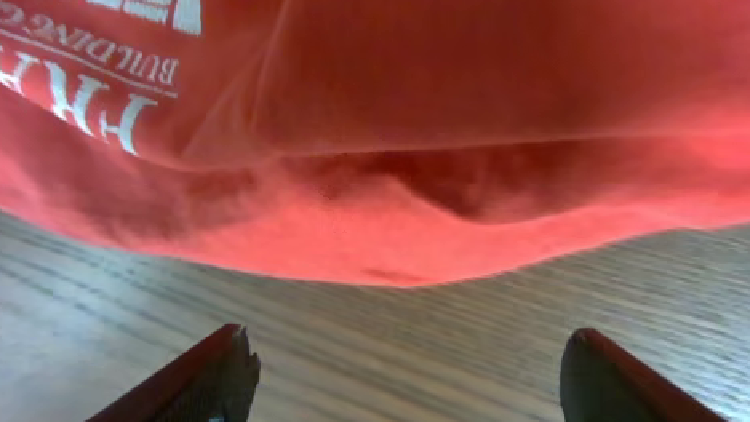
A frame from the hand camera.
the T-shirt near (x=541, y=53) side relative to gripper (left/right): right
the logo text near (x=75, y=21) left/right of gripper: left
Wrist camera up/down from the gripper's centerline toward the T-shirt near (x=541, y=53): up
fingertips to the T-shirt near (x=541, y=53) along approach axis (m): 0.029
